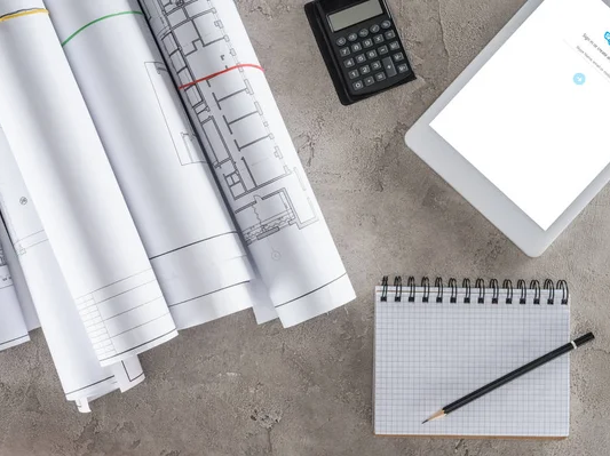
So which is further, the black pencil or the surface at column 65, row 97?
The black pencil.
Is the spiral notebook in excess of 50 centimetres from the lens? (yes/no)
Yes.
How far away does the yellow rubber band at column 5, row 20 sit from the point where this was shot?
79.1 centimetres.
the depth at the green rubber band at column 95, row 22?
81.7 centimetres.
